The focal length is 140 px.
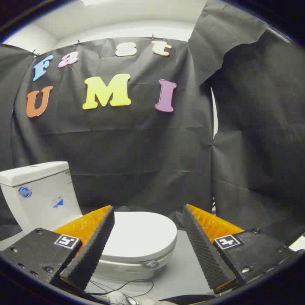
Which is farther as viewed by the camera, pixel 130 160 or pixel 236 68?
pixel 130 160

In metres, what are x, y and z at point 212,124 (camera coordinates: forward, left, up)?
(1.018, -0.493, 0.261)

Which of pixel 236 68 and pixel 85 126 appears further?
pixel 85 126

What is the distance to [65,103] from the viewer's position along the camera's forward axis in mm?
906

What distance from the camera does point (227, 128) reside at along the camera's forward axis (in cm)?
82.2

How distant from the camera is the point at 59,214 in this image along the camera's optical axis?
42.1 centimetres

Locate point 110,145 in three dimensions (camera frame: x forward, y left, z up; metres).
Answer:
(1.062, 0.342, 0.065)

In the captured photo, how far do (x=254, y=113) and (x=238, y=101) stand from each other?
15.2 centimetres

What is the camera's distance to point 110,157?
108.0 centimetres

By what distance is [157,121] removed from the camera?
3.578 feet

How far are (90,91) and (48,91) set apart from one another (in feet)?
1.55

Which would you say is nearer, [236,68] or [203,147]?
[236,68]

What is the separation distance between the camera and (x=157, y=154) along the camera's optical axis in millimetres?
1164

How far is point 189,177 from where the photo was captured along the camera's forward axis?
1.18 meters

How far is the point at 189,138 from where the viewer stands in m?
1.11

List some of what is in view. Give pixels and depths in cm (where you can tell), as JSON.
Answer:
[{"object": "toilet", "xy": [130, 253]}, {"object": "tank", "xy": [39, 192], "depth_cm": 33.8}, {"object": "grey floor", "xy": [181, 271]}, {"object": "small round badge", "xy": [151, 264]}, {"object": "black cloth wall", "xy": [138, 148], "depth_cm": 111.8}]

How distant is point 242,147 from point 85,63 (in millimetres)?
1493

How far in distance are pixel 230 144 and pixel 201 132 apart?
312 millimetres
